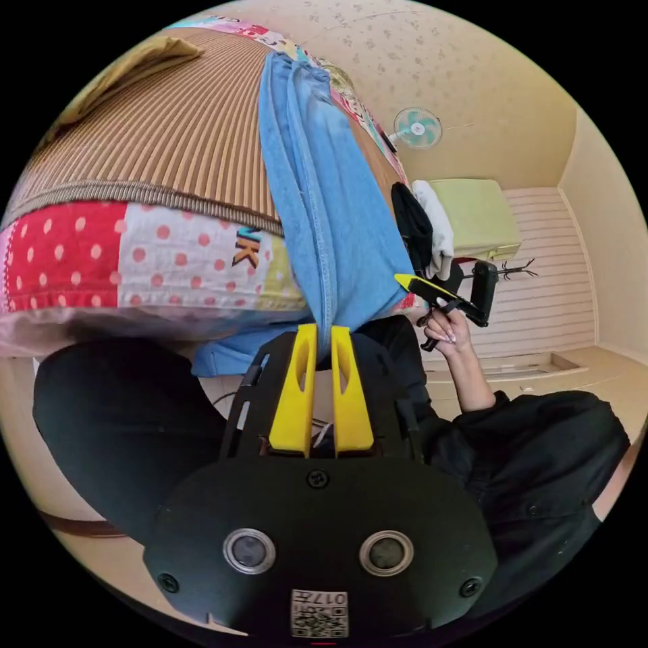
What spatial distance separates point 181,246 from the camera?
0.087 metres

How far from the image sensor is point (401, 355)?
0.454 m

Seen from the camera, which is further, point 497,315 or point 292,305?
point 497,315

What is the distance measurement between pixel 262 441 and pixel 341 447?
0.093 ft

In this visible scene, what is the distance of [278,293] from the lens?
0.162m

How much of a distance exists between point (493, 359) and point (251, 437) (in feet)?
8.063

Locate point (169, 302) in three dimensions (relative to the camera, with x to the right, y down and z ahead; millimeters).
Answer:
(-102, -19, 98)

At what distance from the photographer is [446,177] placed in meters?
1.300

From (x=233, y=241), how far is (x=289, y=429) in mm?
119

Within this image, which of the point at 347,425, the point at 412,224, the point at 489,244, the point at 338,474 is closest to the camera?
the point at 338,474

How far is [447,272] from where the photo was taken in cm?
56.6

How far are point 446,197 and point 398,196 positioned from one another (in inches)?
59.95

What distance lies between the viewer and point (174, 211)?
76mm

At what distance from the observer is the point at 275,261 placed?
14.6 cm

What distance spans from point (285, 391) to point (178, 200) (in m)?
0.122

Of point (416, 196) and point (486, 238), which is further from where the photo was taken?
point (486, 238)

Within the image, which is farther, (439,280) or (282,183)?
(439,280)

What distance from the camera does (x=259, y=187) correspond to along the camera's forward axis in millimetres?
124

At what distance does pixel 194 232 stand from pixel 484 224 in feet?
7.183

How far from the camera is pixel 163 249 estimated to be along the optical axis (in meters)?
0.079

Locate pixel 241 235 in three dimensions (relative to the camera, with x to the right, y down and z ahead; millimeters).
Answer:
(-59, -67, 116)

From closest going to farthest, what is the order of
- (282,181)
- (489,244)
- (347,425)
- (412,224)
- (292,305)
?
(347,425) → (282,181) → (292,305) → (412,224) → (489,244)

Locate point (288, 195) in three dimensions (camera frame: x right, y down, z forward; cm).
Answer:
(-3.1, -11.2, 13.2)
